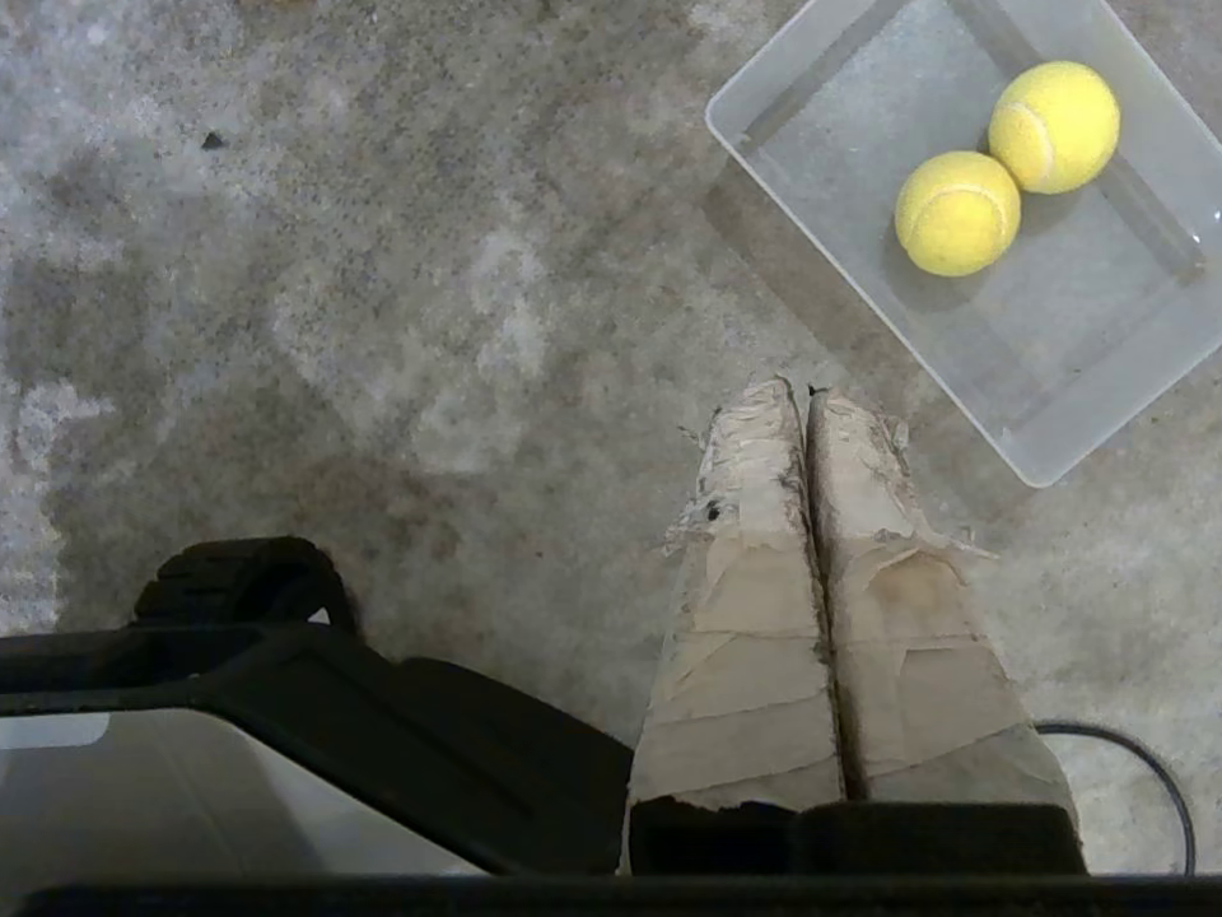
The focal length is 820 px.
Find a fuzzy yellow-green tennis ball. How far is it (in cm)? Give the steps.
Position in the image: (1058, 119)
Edge pixels: (1015, 81), (1097, 173)
Size in pixels = sqrt((1097 - 1015)^2 + (173 - 81)^2) = 123 px
True size ≈ 6.5 cm
Distance = focal length * true size / size in pixels = 820 * 6.5 / 123 = 43.3 cm
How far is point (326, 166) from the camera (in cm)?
50.2
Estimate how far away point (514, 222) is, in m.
0.502
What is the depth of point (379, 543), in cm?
54.9
